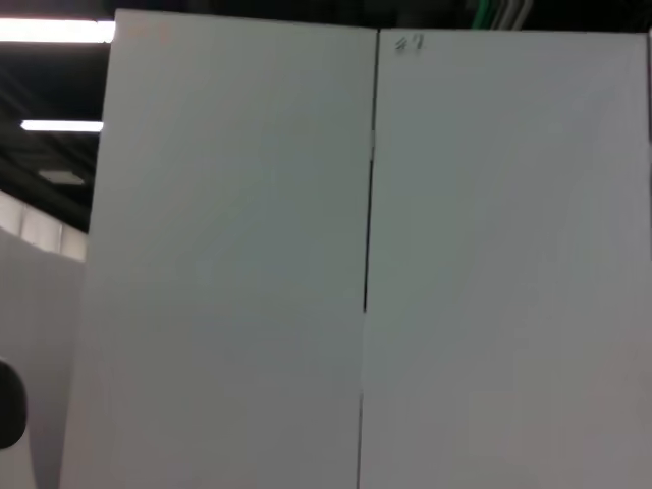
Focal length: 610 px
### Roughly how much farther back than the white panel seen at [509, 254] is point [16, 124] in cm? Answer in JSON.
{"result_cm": 408}

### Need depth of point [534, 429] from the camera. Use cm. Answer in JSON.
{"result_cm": 81}

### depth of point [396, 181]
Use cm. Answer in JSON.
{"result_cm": 87}

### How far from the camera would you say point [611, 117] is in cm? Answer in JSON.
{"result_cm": 88}

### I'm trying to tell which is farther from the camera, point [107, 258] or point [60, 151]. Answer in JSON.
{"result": "point [60, 151]"}

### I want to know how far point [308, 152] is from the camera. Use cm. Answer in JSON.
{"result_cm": 87}

